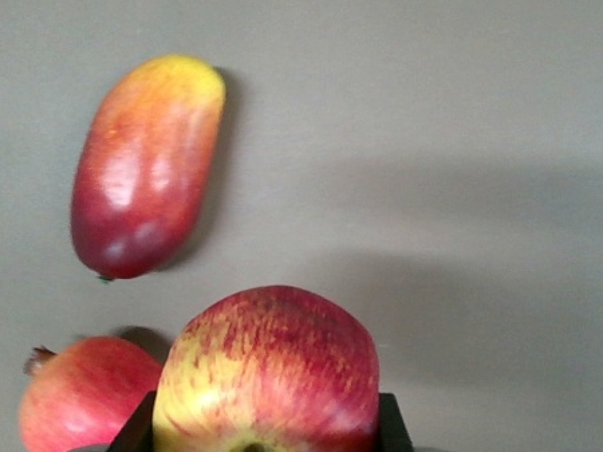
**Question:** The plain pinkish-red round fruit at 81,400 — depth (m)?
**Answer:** The plain pinkish-red round fruit at 81,400 sits about 0.251 m away.

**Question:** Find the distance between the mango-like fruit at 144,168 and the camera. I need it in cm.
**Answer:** The camera is 24.9 cm from the mango-like fruit at 144,168.

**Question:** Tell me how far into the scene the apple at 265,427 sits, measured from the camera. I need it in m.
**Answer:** Its depth is about 0.121 m.

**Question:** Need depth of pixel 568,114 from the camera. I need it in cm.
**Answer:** Estimated at 27.5 cm.

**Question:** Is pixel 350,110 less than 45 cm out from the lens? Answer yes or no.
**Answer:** yes

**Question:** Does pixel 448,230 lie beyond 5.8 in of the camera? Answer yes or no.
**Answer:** yes

